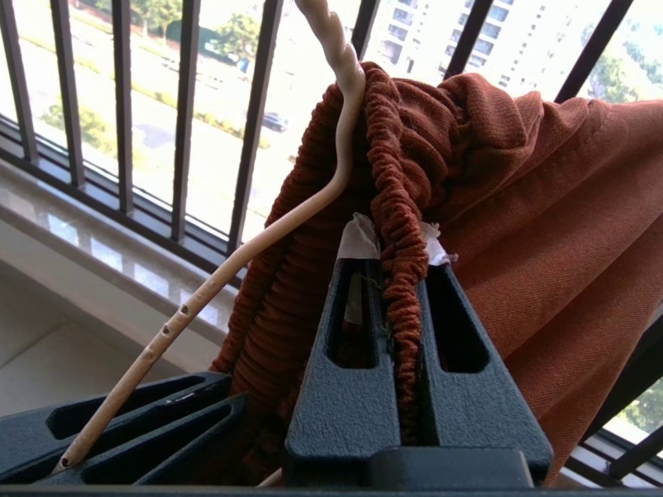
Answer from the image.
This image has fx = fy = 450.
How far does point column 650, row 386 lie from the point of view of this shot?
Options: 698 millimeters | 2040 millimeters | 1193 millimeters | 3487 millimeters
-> 698 millimeters
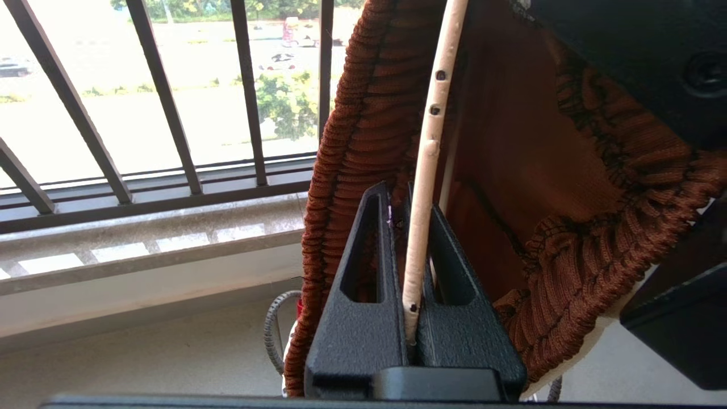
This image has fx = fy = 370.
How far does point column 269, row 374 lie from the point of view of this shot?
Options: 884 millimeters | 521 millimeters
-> 884 millimeters
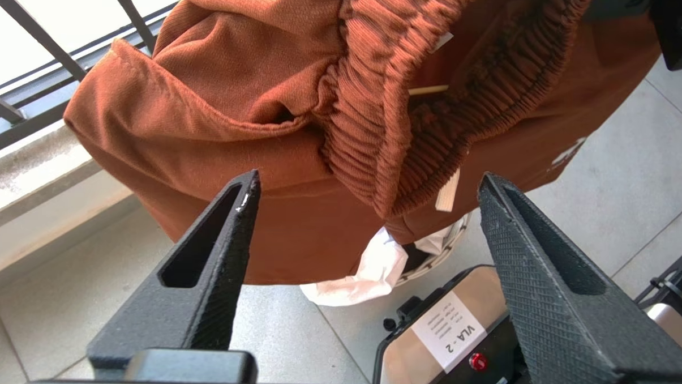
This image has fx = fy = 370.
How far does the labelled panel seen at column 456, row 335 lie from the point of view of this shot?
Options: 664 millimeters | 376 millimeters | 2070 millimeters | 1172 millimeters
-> 664 millimeters
